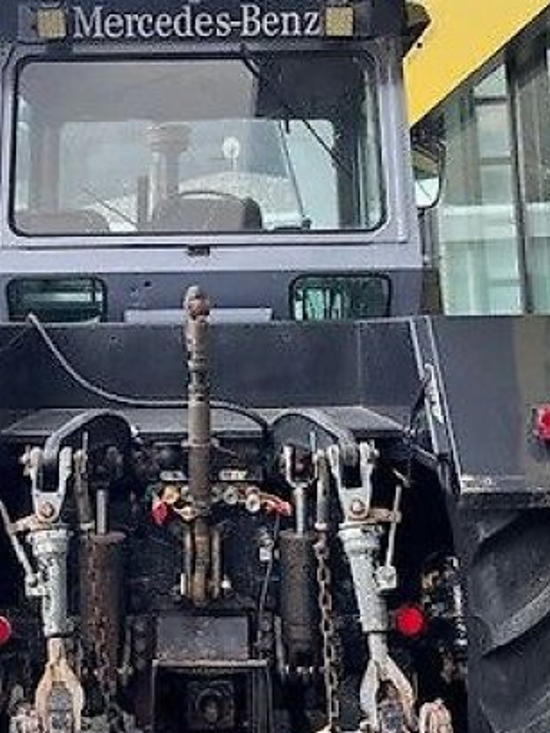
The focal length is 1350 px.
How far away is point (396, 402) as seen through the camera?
3.70 metres

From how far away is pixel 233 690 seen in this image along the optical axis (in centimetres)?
331

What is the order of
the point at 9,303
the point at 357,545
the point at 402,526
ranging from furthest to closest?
the point at 9,303
the point at 402,526
the point at 357,545

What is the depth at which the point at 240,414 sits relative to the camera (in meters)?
3.54

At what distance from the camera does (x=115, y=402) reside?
3.78 meters

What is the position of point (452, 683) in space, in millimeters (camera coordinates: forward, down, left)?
(3443, 784, -438)

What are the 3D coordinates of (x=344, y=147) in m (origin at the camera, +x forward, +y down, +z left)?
(4.79, -0.78, -0.25)

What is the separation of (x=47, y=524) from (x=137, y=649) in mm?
456

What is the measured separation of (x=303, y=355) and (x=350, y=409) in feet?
0.68

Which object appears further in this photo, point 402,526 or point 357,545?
point 402,526

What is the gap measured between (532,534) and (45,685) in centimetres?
114

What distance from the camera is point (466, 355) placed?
327 centimetres

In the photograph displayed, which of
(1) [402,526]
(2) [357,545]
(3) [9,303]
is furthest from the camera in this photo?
(3) [9,303]

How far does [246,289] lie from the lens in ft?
14.9

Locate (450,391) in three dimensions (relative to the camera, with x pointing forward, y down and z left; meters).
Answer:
(3.20, 0.06, -0.41)

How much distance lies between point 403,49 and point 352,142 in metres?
0.38

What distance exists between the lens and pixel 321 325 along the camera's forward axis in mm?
3790

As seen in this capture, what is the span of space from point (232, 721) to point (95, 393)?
0.98 metres

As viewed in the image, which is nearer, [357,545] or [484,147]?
[357,545]

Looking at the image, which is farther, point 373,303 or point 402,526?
point 373,303

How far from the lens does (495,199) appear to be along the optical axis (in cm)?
873

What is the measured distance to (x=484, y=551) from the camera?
3.12m

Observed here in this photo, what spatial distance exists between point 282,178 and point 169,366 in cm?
122
